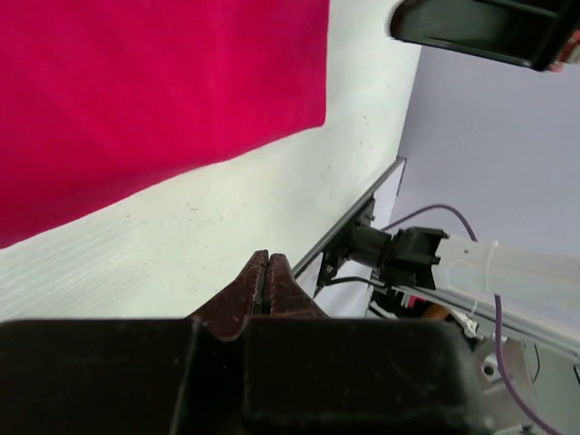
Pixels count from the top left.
is the point at (259, 142) more distant from the lens than the point at (478, 250)
(yes/no)

no

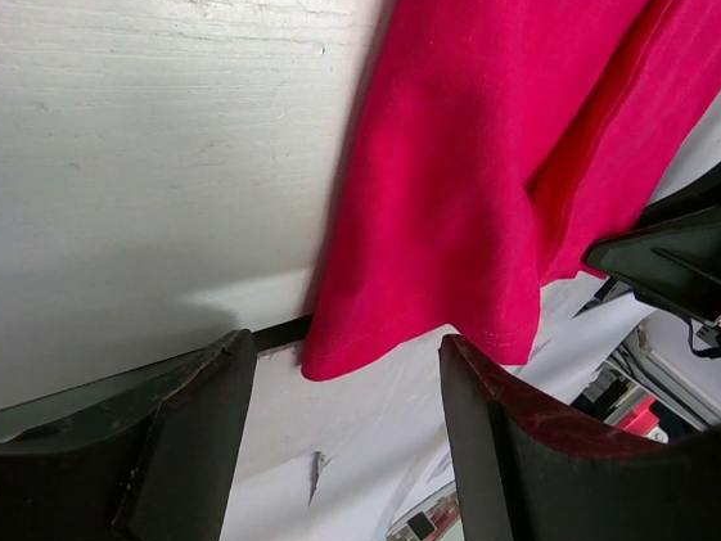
is the point at (623, 152) more distant from the lens than the point at (647, 350)
(yes/no)

no

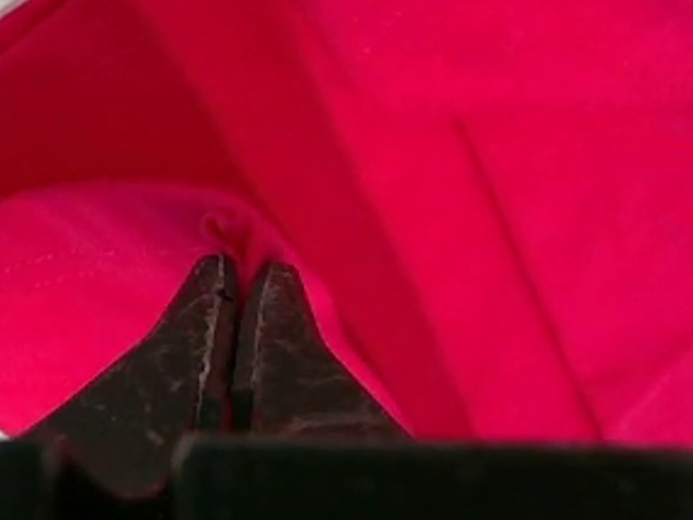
is the point at (538, 419) more distant from the lens than the point at (81, 321)
(yes/no)

yes

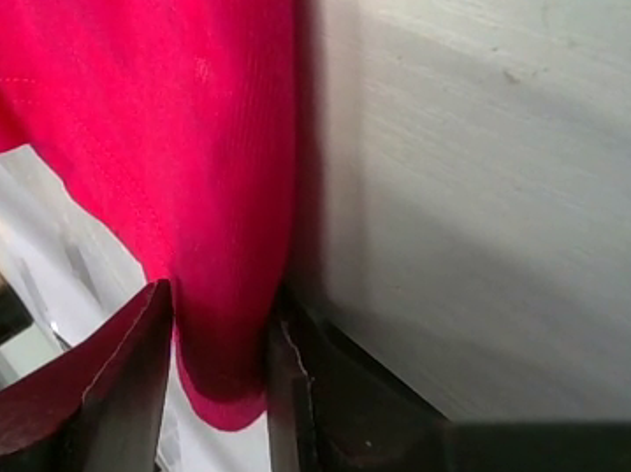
is the point at (203, 274) more distant from the lens than the point at (580, 174)
(yes/no)

yes

